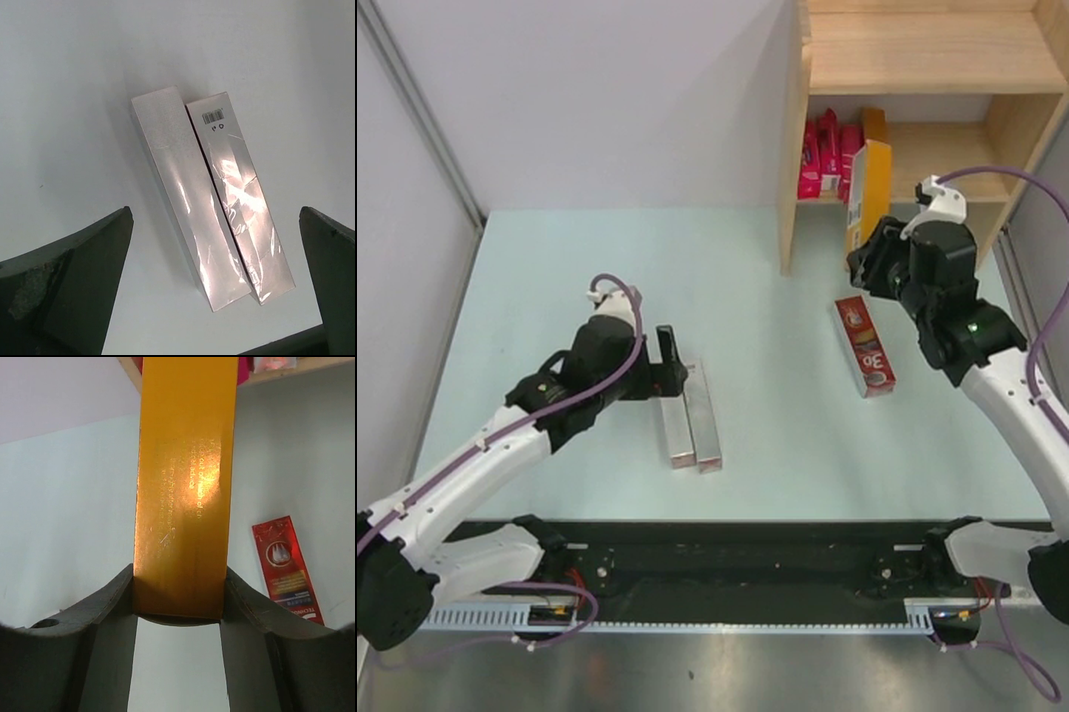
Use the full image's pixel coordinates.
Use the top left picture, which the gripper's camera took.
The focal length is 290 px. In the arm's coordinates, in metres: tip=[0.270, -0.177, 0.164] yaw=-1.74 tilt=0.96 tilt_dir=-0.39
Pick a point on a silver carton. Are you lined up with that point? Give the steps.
Silver carton: pixel (179, 192)
Spot straight below the gripper: (181, 206)
Gap right in the picture ≈ -0.003 m
Gap up in the picture ≈ 0.012 m
Picture right, in the arm's axes = (cos(yaw), sin(yaw)) = (cos(-1.74), sin(-1.74)) = (-0.168, -0.986)
Picture up, in the arm's axes = (-sin(yaw), cos(yaw)) = (0.986, -0.168)
Move = gap right * picture right + gap up * picture up = -0.003 * (-0.168, -0.986) + 0.012 * (0.986, -0.168) = (0.012, 0.001) m
New position = tip + move = (0.270, -0.177) + (0.012, 0.001) = (0.282, -0.176) m
Length of the move = sqrt(0.012^2 + 0.001^2) = 0.012 m
Lined up (within 0.02 m)? 0.012 < 0.02, so yes
